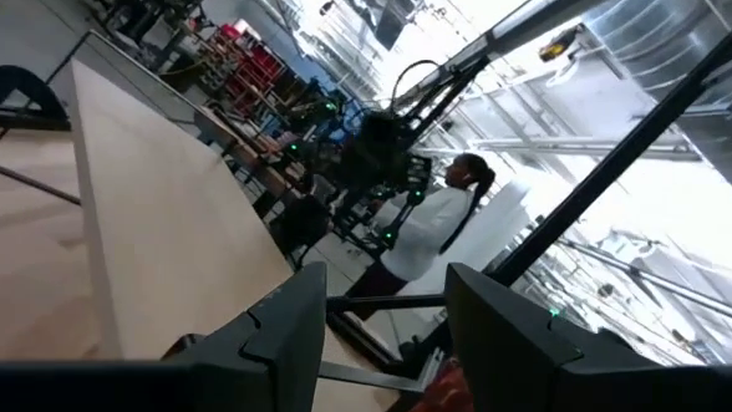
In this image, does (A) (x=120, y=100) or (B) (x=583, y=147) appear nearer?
(A) (x=120, y=100)

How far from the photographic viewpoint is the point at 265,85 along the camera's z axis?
15.593 feet

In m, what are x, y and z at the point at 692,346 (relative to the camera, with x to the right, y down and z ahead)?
(3.292, 1.419, 4.079)

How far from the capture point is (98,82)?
15.34 inches

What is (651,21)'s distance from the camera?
7.406 ft

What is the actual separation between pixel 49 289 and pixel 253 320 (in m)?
0.386

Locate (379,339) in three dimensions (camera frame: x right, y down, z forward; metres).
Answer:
(0.028, 0.293, 0.883)

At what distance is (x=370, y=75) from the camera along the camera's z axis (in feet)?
14.974

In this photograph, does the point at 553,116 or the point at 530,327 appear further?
the point at 553,116

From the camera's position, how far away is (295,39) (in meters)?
4.725

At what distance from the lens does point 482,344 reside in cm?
8.2

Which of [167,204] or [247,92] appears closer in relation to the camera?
[167,204]

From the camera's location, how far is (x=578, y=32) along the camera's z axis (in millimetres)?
3077

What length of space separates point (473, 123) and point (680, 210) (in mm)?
2040

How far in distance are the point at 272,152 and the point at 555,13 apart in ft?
6.275

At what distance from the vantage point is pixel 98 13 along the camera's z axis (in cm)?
525.3

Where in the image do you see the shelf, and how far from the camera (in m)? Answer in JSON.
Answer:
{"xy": [168, 222], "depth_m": 0.271}

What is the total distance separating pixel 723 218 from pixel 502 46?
218.3 cm
